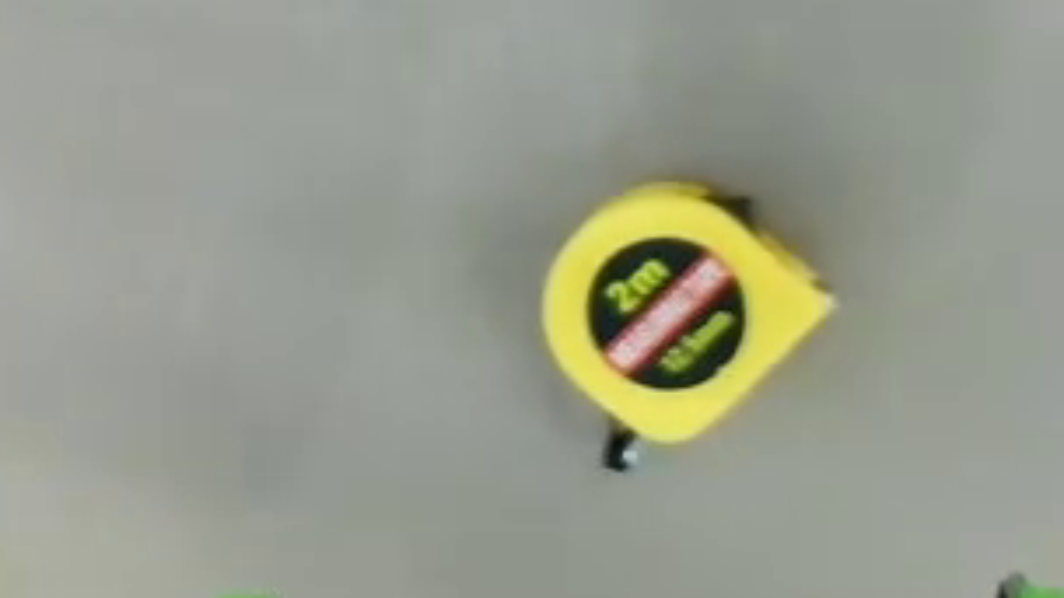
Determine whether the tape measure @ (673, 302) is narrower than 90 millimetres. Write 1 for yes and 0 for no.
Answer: 1
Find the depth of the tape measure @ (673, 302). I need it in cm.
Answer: The depth is 30.5 centimetres.
